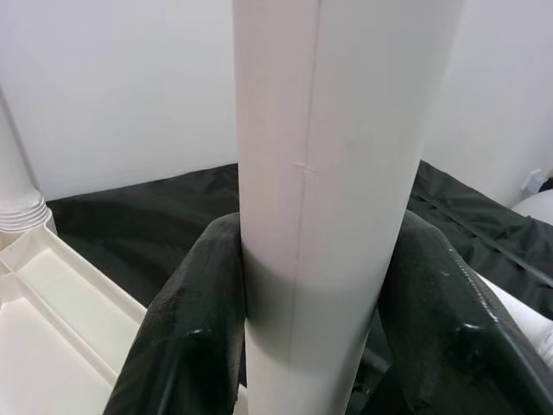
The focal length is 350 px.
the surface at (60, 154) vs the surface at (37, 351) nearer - The surface at (37, 351).
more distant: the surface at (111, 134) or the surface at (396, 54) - The surface at (111, 134).
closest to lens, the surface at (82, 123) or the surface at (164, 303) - The surface at (164, 303).
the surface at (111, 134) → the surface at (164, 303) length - 40.1 cm.
